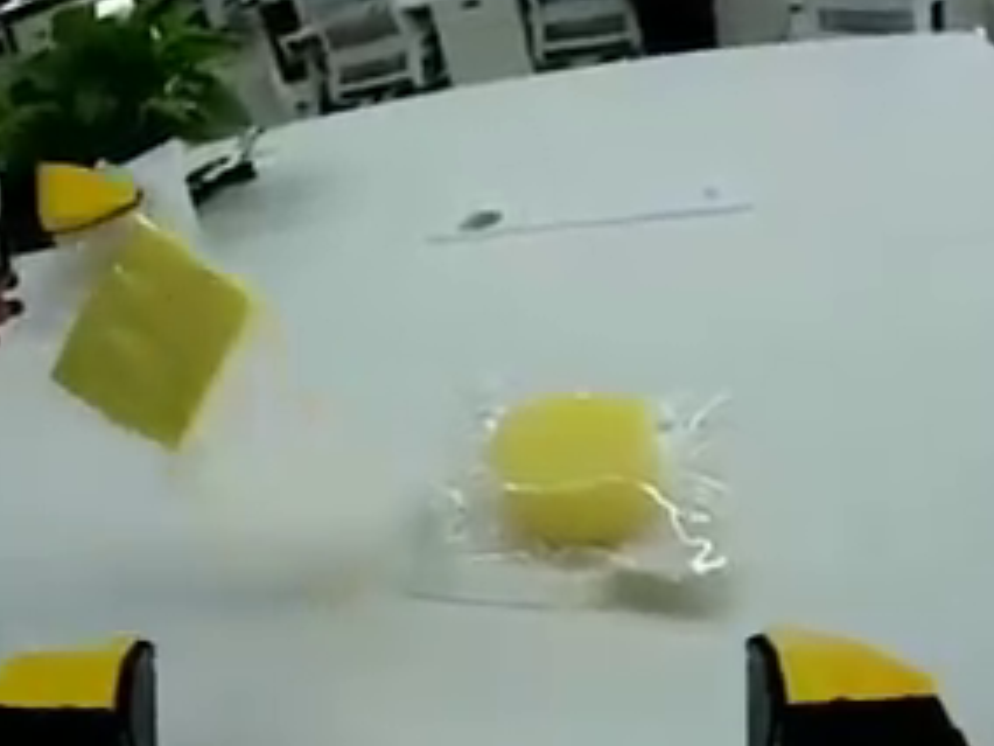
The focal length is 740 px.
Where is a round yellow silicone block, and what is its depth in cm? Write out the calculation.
Location: (568, 457)
Edges: (491, 471), (659, 471)
Span in pixels = 659 - 491 = 168 px
Actual span: about 7.7 cm
Depth = focal length * actual span / span in pixels = 740 * 7.7 / 168 = 33.9 cm
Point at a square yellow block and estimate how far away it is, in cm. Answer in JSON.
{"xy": [155, 334], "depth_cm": 31.1}
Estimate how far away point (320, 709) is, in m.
0.283
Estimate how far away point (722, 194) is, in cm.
60.8
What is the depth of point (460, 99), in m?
1.168
